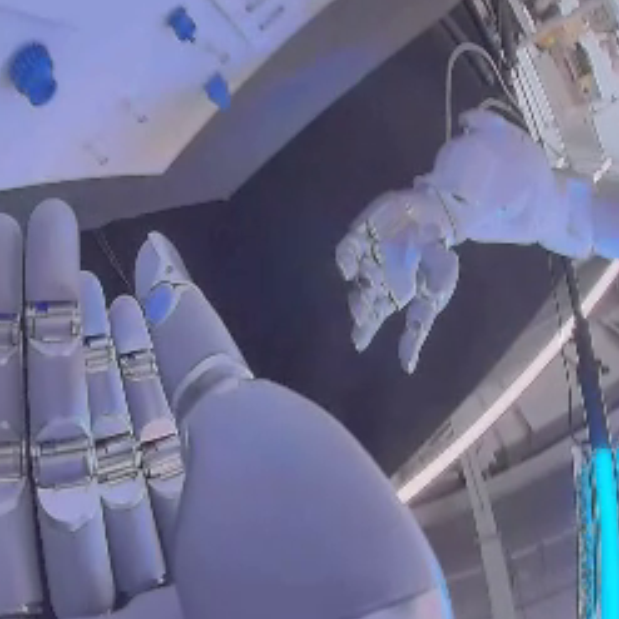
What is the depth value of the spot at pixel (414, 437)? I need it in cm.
134.9 cm
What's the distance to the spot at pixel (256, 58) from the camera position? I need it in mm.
322 mm
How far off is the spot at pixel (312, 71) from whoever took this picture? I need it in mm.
468 mm
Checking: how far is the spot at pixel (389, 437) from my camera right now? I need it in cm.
132.5 cm
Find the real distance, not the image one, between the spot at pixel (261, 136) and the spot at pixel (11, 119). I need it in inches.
19.4 in
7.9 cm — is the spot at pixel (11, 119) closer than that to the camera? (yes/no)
No
